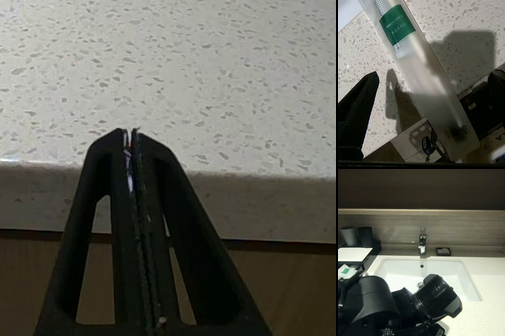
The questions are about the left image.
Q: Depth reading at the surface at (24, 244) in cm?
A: 25.6 cm
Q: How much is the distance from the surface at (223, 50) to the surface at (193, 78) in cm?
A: 3.2 cm
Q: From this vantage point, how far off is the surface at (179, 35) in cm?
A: 29.5 cm
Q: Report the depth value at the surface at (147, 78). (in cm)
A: 26.3 cm
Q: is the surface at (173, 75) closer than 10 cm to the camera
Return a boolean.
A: false
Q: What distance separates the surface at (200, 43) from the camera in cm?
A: 29.1 cm
